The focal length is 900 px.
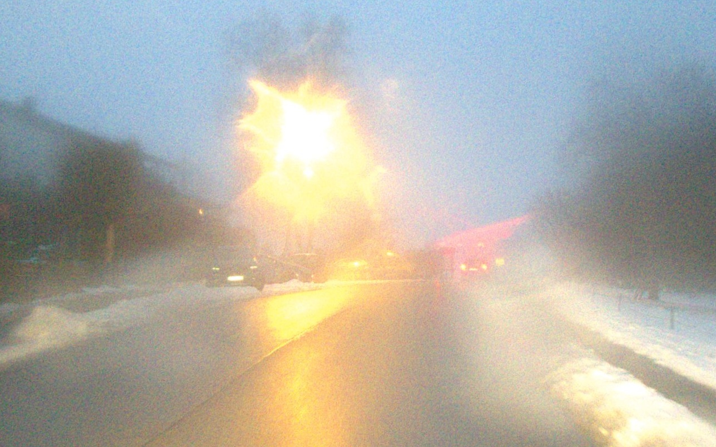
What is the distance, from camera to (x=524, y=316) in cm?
1798

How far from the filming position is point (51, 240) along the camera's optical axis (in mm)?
22777

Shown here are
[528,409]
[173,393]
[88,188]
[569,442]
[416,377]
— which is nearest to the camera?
[569,442]

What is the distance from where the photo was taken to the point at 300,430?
24.6ft

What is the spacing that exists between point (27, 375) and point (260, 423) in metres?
3.77

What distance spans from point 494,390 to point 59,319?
7.97 m

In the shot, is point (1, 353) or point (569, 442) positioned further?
point (1, 353)

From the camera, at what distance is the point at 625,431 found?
685cm

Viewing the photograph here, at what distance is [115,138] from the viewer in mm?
27958

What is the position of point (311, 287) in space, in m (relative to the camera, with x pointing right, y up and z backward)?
(-1.77, -2.36, -34.84)

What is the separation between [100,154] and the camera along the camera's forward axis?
27.4m

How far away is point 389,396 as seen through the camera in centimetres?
904

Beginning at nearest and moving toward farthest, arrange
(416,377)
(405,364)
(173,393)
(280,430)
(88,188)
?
1. (280,430)
2. (173,393)
3. (416,377)
4. (405,364)
5. (88,188)

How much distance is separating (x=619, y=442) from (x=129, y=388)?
203 inches

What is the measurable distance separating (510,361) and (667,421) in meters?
5.15

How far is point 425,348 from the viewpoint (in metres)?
13.2

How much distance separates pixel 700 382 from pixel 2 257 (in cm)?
1433

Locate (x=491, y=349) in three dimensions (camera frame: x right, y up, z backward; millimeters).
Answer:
(2014, -1803, -13477)

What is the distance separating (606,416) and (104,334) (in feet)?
30.7

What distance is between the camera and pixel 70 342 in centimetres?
1342

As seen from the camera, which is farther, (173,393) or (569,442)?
(173,393)

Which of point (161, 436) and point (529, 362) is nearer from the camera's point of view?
point (161, 436)

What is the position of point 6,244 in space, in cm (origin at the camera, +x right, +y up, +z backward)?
(-764, -45, -1987)
